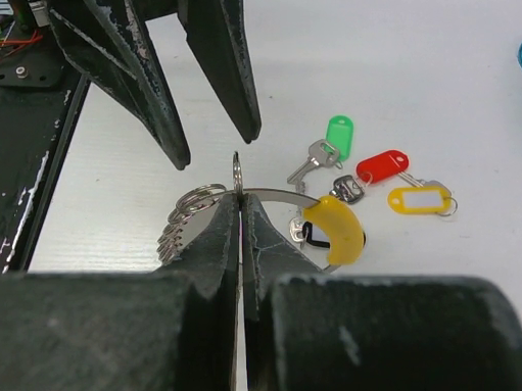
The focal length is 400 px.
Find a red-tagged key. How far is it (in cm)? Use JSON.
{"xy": [391, 162], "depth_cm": 33.1}
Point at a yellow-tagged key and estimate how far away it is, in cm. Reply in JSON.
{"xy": [425, 200], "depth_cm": 31.4}
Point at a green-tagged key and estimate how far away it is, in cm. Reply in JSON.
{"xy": [341, 127], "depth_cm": 35.1}
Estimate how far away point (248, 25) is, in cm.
42.6
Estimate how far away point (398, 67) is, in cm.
39.3
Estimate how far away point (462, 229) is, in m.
0.30
